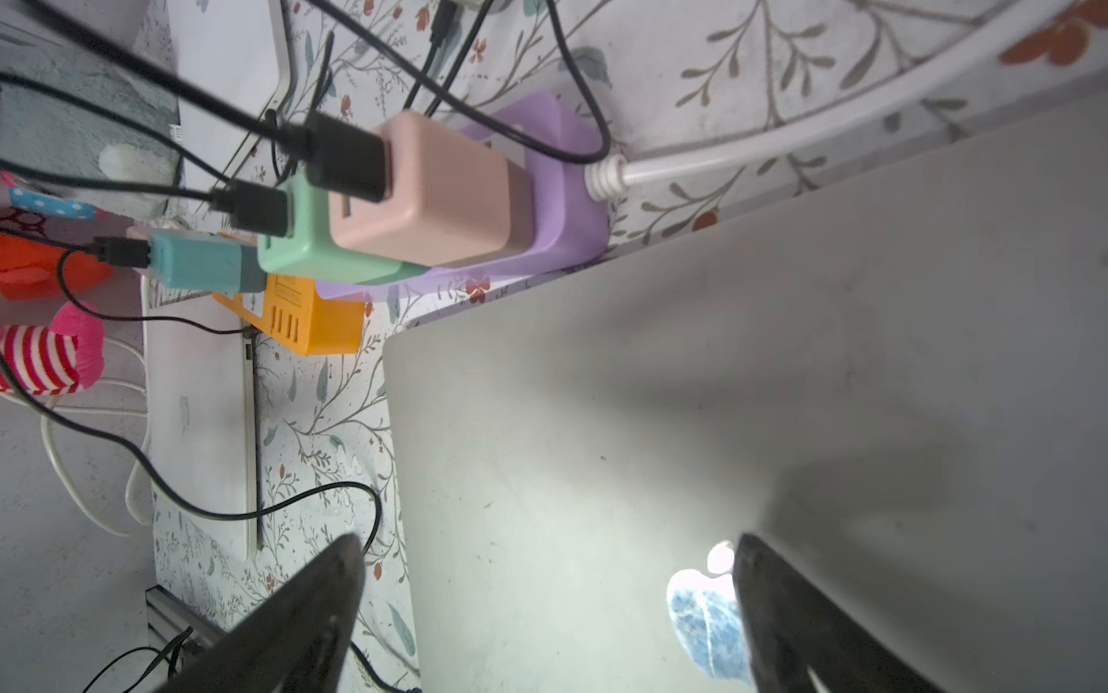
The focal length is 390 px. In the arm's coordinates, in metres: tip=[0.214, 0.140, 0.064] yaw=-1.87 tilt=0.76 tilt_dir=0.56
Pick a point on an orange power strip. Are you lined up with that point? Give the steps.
Orange power strip: at (313, 325)
Where the gripper would land if lowered vertically: (627, 501)
Error right in the image ≈ -0.181 m
Error up in the image ≈ 0.058 m
Image right, in the arm's axes = (cos(yaw), sin(yaw)) = (cos(-1.87), sin(-1.87)) = (-0.295, -0.956)
Image up, in the arm's axes = (-sin(yaw), cos(yaw)) = (0.956, -0.295)
Move = error right * image right + error up * image up = -0.181 * (-0.295, -0.956) + 0.058 * (0.956, -0.295) = (0.109, 0.156) m
New position = tip + move = (0.214, 0.140) + (0.109, 0.156) = (0.323, 0.296) m
Length of the move = sqrt(0.109^2 + 0.156^2) = 0.190 m
Lined up (within 0.02 m)? 0.190 >= 0.02, so no
